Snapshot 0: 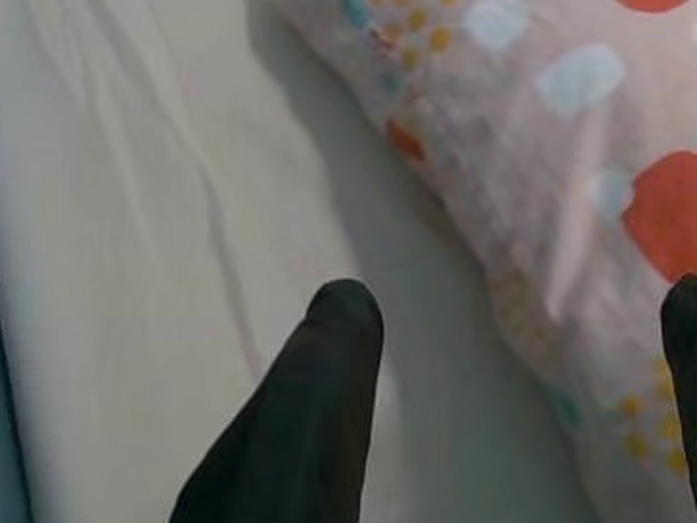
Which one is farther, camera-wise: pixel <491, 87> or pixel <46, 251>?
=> Pixel <46, 251>
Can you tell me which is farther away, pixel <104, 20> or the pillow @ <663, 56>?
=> Pixel <104, 20>
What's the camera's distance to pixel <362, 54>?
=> About 0.441 m
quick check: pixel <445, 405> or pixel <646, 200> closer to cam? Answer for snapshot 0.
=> Pixel <646, 200>
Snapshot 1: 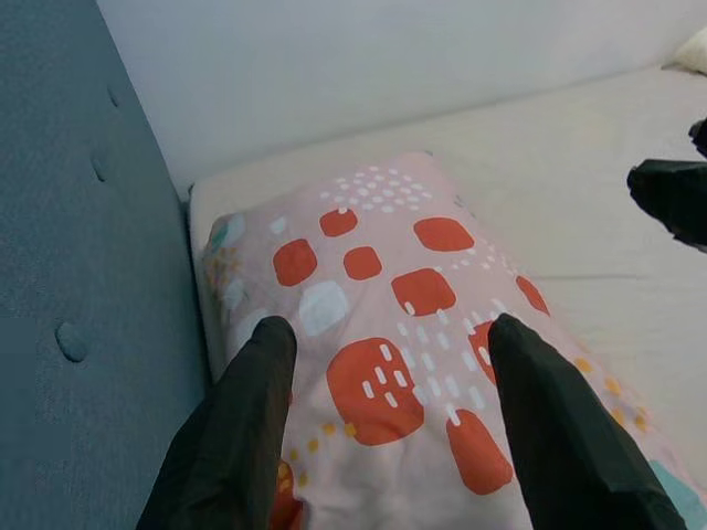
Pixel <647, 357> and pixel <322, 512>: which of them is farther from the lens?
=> Pixel <647, 357>
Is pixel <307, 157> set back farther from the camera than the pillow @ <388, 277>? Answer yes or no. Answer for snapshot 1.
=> Yes
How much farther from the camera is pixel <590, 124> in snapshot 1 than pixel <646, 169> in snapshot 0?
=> 0.588 m
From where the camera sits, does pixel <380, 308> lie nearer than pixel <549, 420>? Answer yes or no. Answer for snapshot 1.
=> No
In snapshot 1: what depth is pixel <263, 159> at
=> About 0.876 m
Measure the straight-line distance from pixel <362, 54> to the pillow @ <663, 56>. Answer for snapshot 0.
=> About 0.173 m
